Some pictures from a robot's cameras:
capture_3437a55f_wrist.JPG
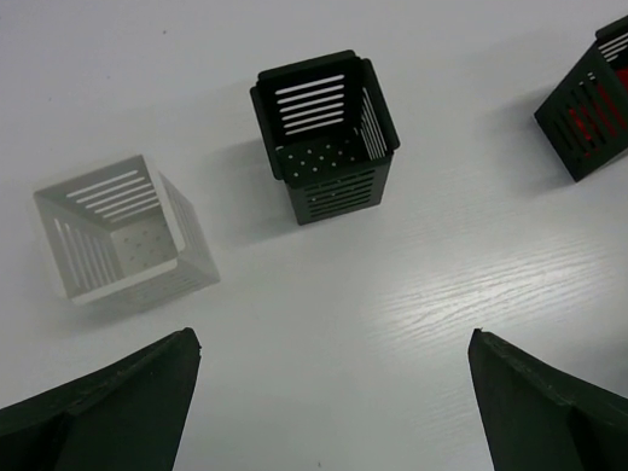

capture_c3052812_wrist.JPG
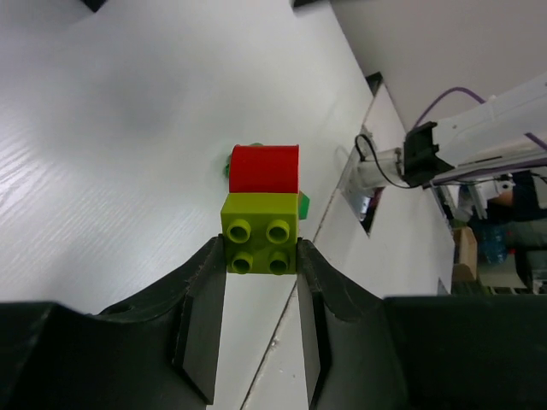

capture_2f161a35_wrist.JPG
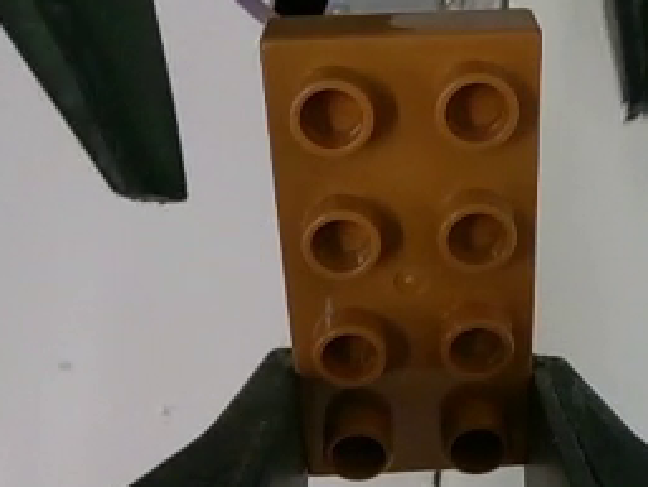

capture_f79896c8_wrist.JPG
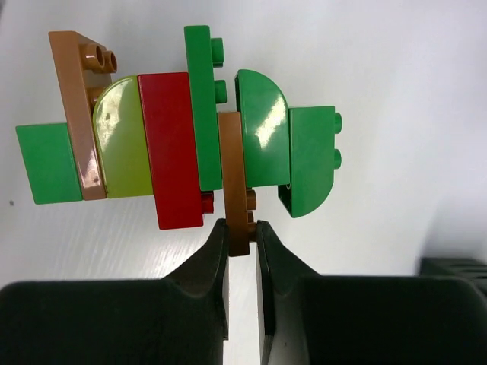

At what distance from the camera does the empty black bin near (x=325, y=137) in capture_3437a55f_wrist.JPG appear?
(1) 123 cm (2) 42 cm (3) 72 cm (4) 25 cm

(2)

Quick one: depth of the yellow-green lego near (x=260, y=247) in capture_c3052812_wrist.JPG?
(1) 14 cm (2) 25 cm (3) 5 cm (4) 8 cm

(1)

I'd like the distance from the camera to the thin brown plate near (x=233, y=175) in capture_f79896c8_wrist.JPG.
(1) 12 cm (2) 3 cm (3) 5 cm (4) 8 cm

(1)

